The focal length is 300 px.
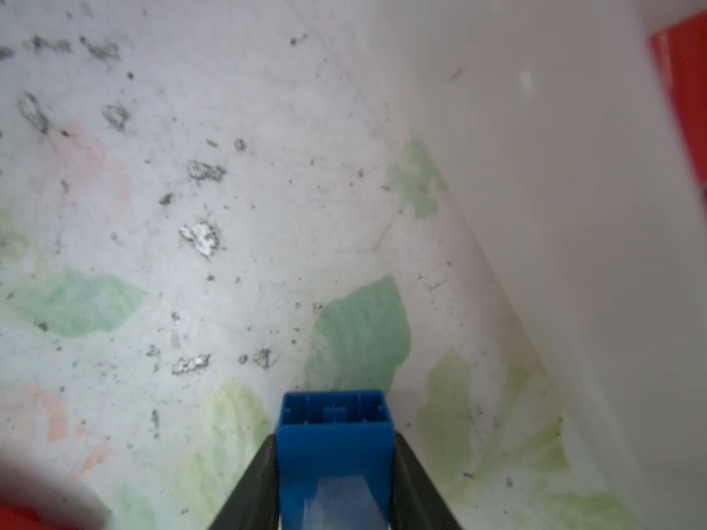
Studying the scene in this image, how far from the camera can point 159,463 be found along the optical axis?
0.096 m

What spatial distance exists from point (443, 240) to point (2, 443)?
6.09 inches

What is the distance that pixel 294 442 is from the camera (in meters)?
0.080

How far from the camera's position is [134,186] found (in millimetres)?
79

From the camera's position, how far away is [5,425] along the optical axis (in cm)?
8.7

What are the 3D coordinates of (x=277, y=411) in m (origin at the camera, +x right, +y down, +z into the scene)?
(-0.026, 0.046, 0.097)

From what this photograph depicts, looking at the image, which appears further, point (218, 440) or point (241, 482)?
point (218, 440)

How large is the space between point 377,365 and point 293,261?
4.2 centimetres

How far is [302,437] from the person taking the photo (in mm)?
80

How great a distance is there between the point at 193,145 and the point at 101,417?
0.284 feet

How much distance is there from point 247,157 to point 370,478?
0.294 ft

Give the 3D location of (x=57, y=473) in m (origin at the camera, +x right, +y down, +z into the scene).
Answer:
(-0.101, 0.066, 0.092)

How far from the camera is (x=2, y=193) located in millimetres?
75

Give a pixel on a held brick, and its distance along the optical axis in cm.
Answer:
(334,412), 8.8 cm

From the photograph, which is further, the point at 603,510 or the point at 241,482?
the point at 603,510

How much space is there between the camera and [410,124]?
84 millimetres

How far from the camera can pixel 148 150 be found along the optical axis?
0.255ft

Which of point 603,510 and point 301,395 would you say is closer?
point 301,395
